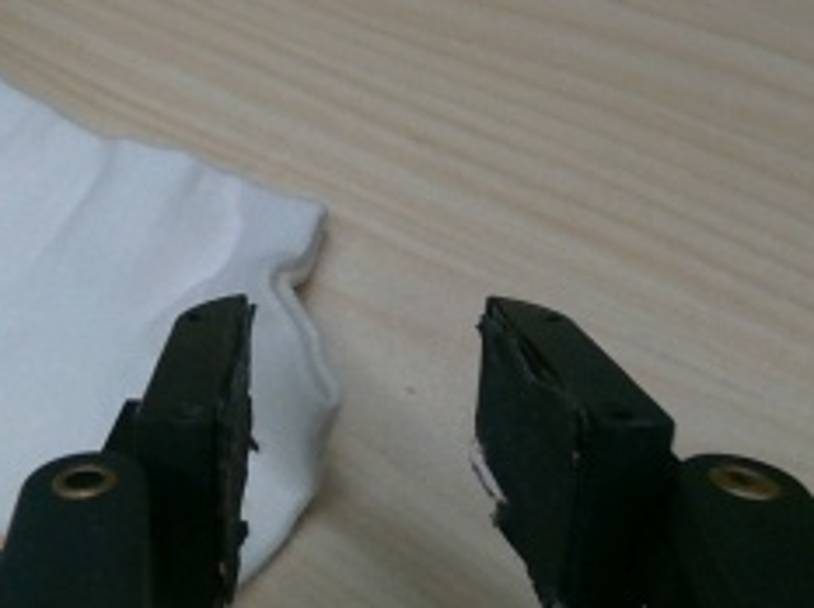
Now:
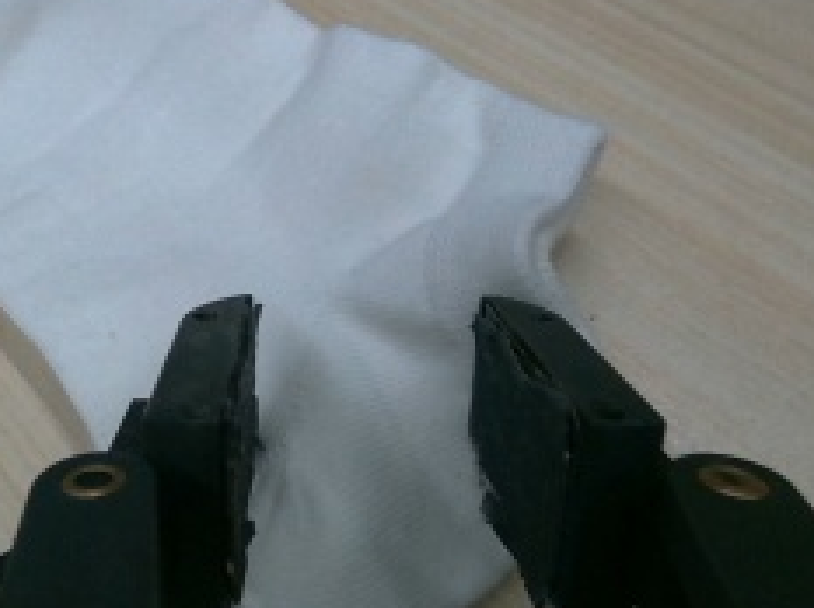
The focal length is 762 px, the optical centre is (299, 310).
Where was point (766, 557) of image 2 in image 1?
on the gripper
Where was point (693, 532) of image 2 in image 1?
on the gripper
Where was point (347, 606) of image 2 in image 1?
out of view
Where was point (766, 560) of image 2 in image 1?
on the gripper
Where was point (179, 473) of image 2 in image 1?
on the gripper
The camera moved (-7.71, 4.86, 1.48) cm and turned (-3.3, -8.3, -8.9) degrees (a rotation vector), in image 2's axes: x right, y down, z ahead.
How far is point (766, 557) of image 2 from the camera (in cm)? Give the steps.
Same point in image 1: it moves with the camera, so can't triangulate
Estimated depth ≈ 5.7 cm
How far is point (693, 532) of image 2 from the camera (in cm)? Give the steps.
Same point in image 1: it moves with the camera, so can't triangulate
Estimated depth ≈ 6.0 cm
